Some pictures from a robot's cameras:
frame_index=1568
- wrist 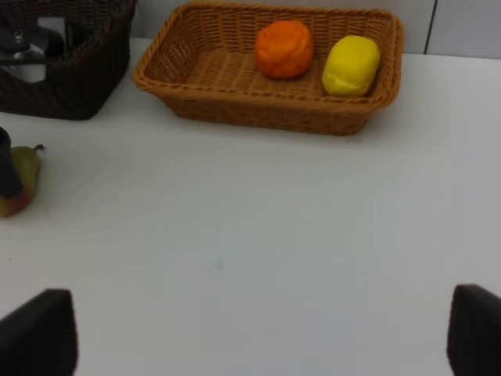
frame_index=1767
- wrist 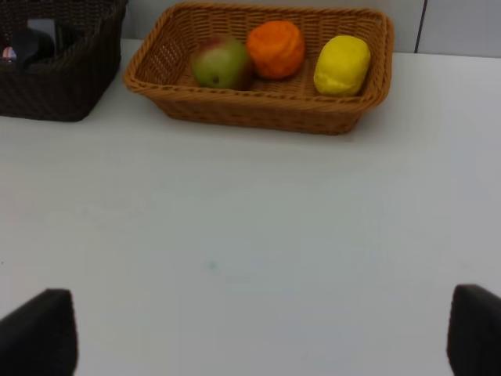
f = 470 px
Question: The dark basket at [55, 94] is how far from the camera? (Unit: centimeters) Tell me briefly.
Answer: I'd estimate 54.7 cm.

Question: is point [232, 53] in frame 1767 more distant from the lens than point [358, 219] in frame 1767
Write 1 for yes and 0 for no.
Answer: 1

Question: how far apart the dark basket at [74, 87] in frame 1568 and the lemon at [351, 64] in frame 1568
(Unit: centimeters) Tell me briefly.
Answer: 31.5 cm or so.

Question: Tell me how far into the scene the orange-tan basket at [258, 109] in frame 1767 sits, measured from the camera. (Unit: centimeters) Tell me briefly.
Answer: Around 52.1 cm.

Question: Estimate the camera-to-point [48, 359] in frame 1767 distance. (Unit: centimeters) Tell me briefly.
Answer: Point [48, 359] in frame 1767 sits about 10.5 cm away.

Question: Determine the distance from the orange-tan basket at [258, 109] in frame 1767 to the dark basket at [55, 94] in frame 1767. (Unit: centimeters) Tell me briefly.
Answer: Best guess: 23.5 cm.

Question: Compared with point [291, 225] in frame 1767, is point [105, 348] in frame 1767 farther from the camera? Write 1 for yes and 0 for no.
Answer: 0

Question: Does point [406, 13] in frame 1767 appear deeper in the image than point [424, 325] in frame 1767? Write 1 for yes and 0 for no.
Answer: 1

